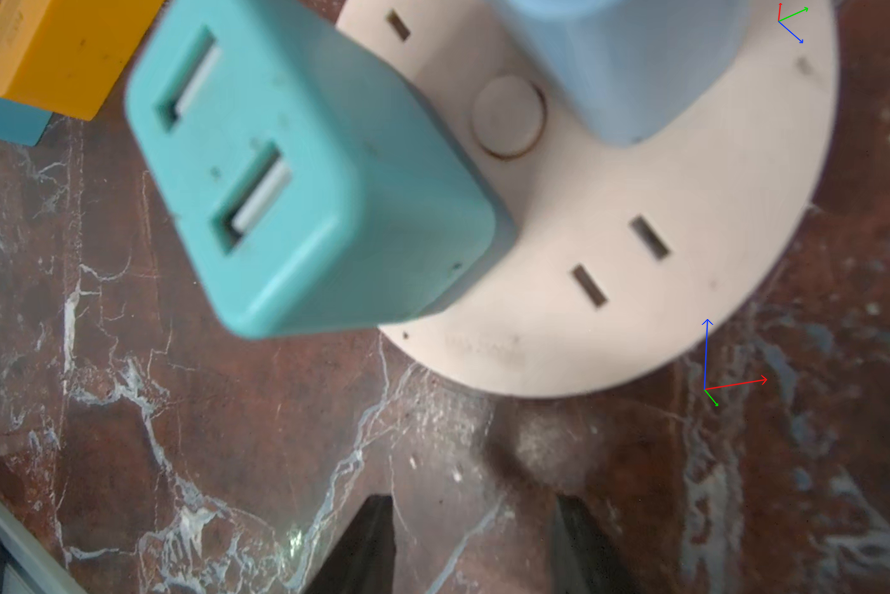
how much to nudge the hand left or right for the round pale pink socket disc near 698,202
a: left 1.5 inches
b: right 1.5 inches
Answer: b
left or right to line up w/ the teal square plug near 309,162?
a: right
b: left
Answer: b
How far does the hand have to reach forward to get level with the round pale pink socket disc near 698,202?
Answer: 0.3 inches.
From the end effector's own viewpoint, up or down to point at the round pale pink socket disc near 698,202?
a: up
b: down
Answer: a
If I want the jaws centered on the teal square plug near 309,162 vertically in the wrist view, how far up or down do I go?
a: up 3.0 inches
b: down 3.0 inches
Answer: a
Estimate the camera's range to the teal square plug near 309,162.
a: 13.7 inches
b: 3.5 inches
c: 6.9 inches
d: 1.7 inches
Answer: d
